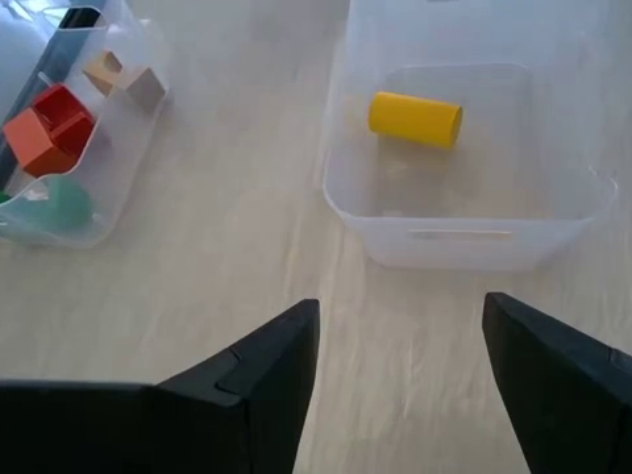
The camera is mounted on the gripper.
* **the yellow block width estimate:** 27 mm
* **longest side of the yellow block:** 62 mm
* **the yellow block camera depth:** 292 mm
